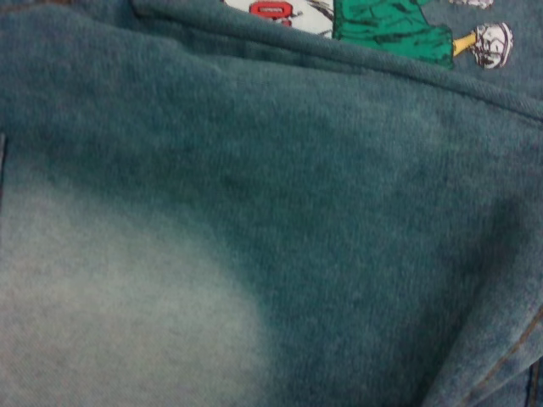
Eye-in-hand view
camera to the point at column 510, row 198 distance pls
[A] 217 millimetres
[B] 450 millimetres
A
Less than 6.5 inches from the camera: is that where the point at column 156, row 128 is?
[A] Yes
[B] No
B
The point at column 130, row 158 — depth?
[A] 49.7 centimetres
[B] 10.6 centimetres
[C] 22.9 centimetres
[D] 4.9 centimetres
C
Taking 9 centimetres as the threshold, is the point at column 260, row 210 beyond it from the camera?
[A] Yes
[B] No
A
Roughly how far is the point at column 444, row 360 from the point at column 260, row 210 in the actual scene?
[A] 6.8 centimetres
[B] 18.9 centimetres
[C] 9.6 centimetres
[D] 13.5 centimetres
C
